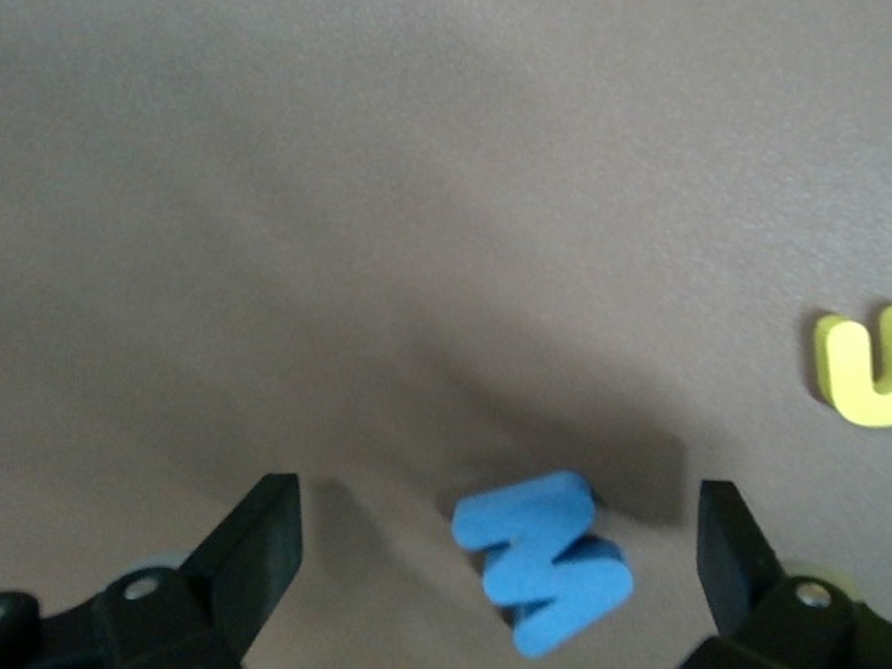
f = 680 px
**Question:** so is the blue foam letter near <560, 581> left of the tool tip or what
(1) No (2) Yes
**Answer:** 1

